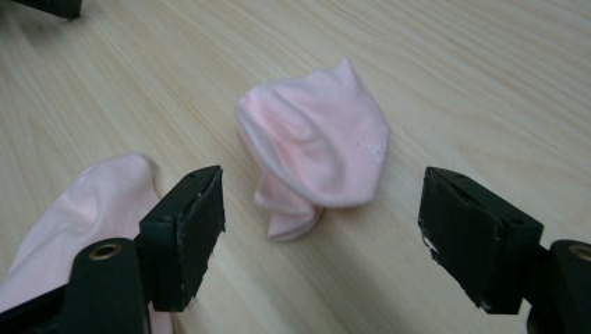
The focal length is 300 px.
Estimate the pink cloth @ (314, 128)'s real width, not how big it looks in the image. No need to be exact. roughly 65 mm
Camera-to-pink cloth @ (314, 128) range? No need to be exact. roughly 137 mm
